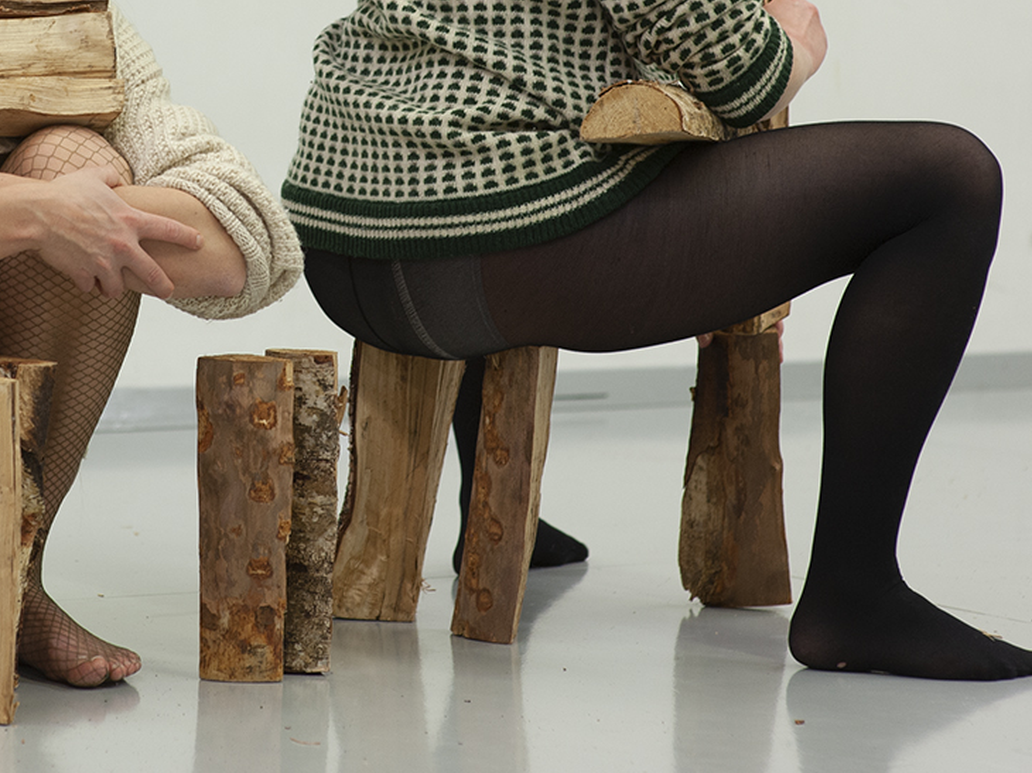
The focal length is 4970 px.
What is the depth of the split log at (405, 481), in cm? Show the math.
Edges: (408, 355), (384, 620)
Actual span ≈ 27.0 cm
Span in pixels = √((408 - 384)² + (620 - 355)²) = 266 px
Distance = focal length × actual span / span in pixels = 4970 × 27.0 / 266 = 504.5 cm
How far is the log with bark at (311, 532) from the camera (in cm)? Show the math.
Edges: (304, 349), (323, 673)
Actual span ≈ 31.0 cm
Span in pixels = √((323 - 304)² + (673 - 349)²) = 325 px
Distance = focal length × actual span / span in pixels = 4970 × 31.0 / 325 = 474.1 cm
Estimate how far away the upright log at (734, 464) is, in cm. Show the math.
Edges: (725, 328), (737, 607)
Actual span ≈ 29.0 cm
Span in pixels = √((737 - 725)² + (607 - 328)²) = 279 px
Distance = focal length × actual span / span in pixels = 4970 × 29.0 / 279 = 516.6 cm
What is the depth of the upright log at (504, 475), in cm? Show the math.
Edges: (525, 347), (485, 641)
Actual span ≈ 29.5 cm
Span in pixels = √((525 - 485)² + (641 - 347)²) = 297 px
Distance = focal length × actual span / span in pixels = 4970 × 29.5 / 297 = 493.7 cm
